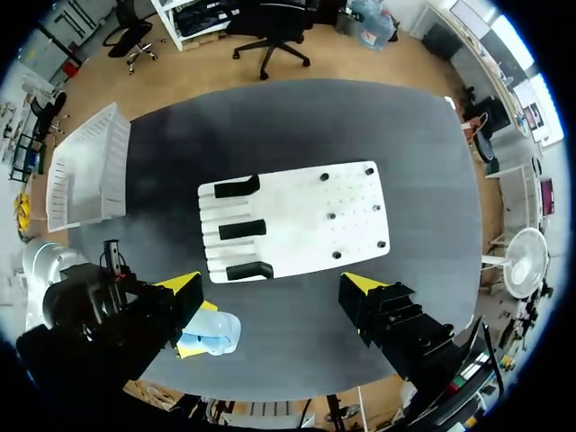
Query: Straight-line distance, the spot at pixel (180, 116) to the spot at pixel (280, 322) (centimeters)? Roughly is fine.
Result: 42 centimeters.
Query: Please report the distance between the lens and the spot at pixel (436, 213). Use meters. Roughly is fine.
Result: 0.29 meters.
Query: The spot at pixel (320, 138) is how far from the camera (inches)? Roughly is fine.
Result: 12 inches.
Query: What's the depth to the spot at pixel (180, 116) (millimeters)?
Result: 307 millimeters.
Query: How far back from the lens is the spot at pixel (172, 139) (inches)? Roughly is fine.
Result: 12 inches.
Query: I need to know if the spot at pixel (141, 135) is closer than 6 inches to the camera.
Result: Nope.
